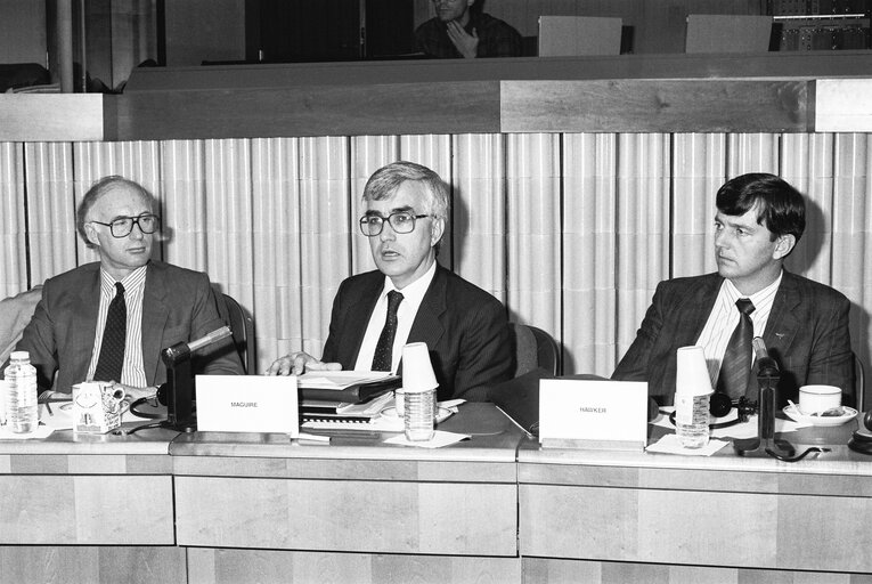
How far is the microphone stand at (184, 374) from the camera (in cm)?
233.2
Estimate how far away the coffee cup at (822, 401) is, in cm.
232.8
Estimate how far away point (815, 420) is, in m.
2.293
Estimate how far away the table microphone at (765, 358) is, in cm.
211.6
